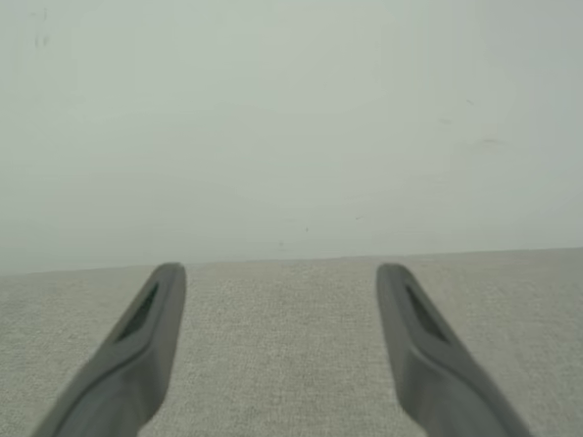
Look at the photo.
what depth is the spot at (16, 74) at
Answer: 632 millimeters.
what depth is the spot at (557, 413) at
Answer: 268 millimeters.
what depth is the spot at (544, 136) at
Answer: 587 millimeters.
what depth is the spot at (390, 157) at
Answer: 617 millimeters.
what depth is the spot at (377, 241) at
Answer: 660 millimeters.
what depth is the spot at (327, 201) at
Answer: 648 millimeters.
